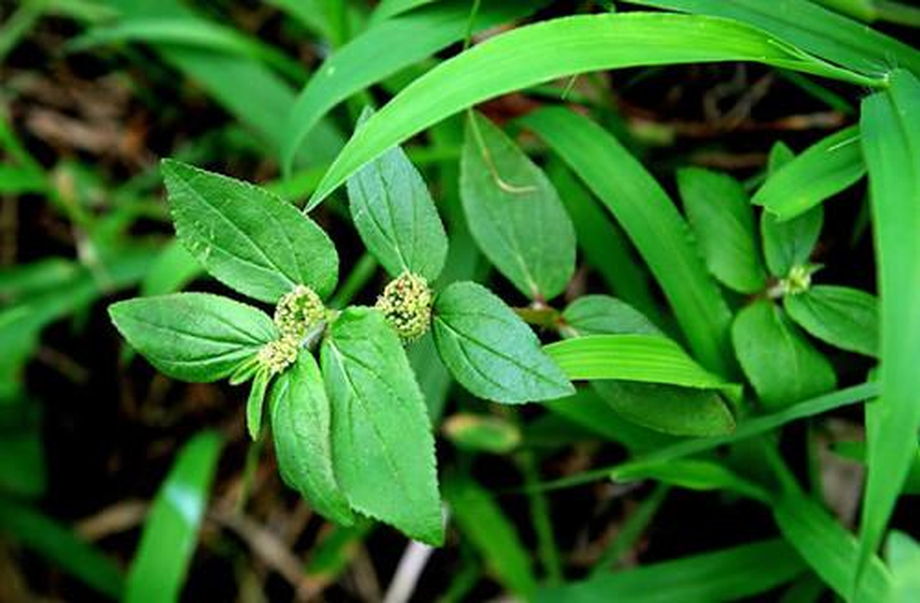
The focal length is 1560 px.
The real-world width of the leaf pair at (302, 398) is close to 0.021 m.
The vector from the light green new leaf at (552, 63) to the small bud at (407, 306) has a length of 0.041 m.
Taking its longest dimension, the leaf pair at (302, 398) measures about 0.064 m.
